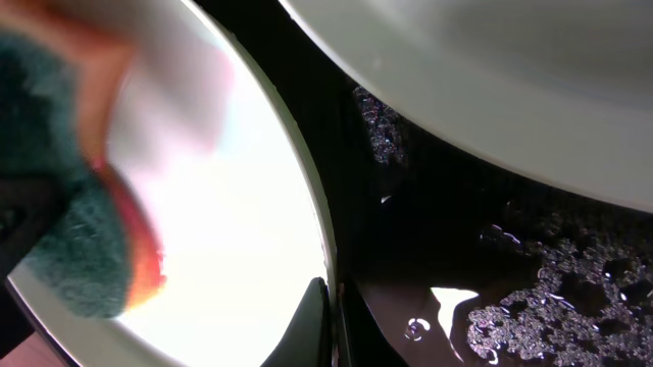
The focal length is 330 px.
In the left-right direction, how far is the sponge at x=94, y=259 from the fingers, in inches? left 3.8
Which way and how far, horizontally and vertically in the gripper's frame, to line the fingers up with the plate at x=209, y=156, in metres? left 0.037 / up 0.034
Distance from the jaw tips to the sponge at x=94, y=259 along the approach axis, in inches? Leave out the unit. 1.5
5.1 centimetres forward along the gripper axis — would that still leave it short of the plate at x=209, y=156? no
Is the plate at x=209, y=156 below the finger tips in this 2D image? no
